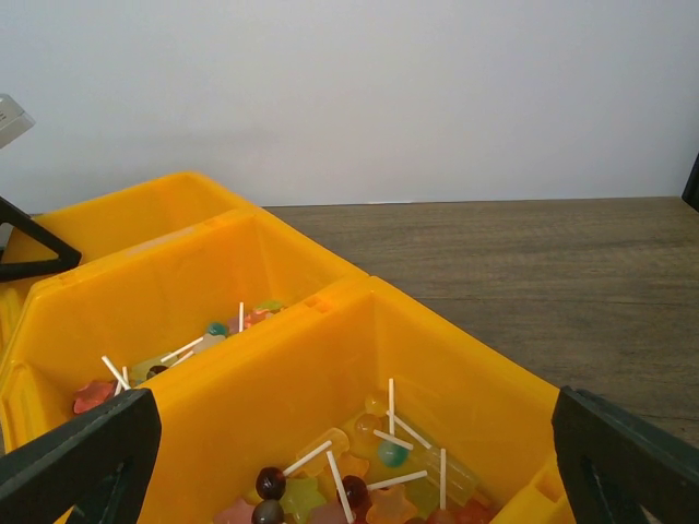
[INFO] sensor-to-point at (400, 110) distance: 0.46 m
[INFO] farther target (the point at (49, 227), the point at (543, 355)): the point at (49, 227)
[INFO] line length the point at (543, 355) to the point at (284, 355): 0.17 m
[INFO] camera depth of the point at (69, 209): 0.33 m
